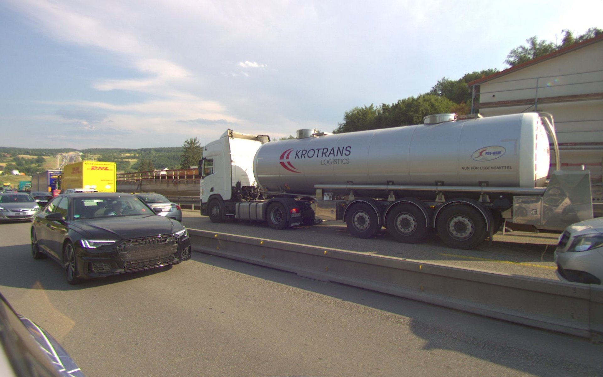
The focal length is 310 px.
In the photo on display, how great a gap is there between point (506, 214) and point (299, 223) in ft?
20.3

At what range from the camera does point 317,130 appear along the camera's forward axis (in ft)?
37.6

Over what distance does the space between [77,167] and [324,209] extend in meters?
27.6

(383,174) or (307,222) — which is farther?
(307,222)

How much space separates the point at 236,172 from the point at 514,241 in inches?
395

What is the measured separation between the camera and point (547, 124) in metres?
7.28

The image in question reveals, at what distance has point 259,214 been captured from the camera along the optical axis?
38.5 ft

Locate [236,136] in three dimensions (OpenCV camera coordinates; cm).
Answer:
(-276, -226, 1433)

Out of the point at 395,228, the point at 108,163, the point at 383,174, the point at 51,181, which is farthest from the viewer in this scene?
the point at 51,181

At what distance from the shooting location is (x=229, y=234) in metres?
10.4

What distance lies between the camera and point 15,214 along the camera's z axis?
49.5 ft

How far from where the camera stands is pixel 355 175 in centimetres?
934

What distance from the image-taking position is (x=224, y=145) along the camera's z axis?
43.2 feet

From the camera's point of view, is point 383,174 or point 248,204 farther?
point 248,204

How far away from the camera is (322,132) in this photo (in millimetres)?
10920

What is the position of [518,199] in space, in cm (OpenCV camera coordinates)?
(504, 27, 712)

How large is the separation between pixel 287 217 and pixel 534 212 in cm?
681

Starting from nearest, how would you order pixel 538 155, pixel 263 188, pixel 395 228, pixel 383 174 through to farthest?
pixel 538 155 → pixel 383 174 → pixel 395 228 → pixel 263 188

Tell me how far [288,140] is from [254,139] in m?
3.85

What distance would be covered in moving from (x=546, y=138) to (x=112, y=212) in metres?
9.79

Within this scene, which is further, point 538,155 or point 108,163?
point 108,163

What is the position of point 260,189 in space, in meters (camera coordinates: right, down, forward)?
(-1.48, 0.08, 12.89)

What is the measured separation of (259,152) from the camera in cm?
1473
